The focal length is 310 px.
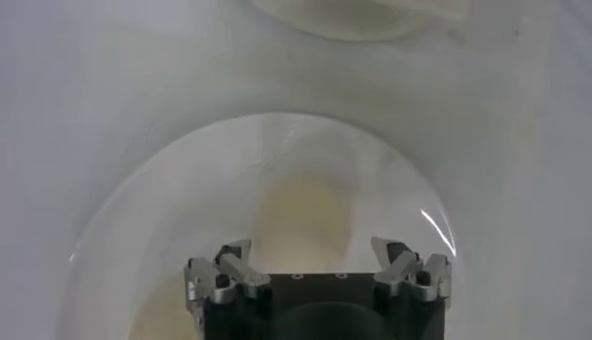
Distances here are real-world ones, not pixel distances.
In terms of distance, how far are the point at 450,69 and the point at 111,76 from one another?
28.1cm

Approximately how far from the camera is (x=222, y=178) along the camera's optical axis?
0.233 metres

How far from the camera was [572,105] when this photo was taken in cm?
30.2

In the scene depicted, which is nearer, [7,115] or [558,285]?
[7,115]

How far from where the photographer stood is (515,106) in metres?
0.288

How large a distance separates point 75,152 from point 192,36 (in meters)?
0.123

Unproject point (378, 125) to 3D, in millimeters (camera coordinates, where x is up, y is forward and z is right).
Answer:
(43, 258, 68)

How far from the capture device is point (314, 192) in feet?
0.808

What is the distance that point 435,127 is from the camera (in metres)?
0.269

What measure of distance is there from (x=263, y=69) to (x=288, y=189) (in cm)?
9.8

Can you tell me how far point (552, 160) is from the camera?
296 mm

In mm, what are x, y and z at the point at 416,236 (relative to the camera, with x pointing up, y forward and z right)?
(-52, 264, 103)

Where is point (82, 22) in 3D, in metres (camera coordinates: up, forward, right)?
(0.113, 0.222, -0.159)

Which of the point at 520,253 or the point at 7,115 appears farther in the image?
the point at 520,253

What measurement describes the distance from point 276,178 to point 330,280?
103 millimetres

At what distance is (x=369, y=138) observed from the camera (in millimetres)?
256

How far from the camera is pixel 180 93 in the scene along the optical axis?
232mm

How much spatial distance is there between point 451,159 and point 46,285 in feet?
1.104

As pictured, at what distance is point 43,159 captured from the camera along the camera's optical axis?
21.7cm

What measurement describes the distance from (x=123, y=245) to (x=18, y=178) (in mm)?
86
